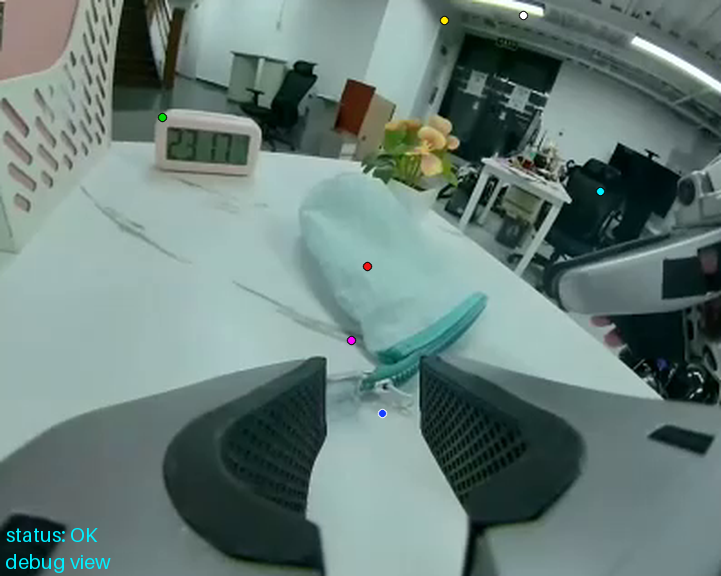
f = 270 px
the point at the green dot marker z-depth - 0.245 m
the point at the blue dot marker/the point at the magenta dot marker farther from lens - The point at the magenta dot marker
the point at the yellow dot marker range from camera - 2.662 m
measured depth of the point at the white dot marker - 2.143 m
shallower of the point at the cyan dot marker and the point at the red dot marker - The point at the red dot marker
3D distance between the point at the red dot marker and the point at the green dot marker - 0.304 m
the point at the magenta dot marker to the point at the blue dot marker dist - 0.053 m
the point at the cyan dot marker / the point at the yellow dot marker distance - 3.357 m
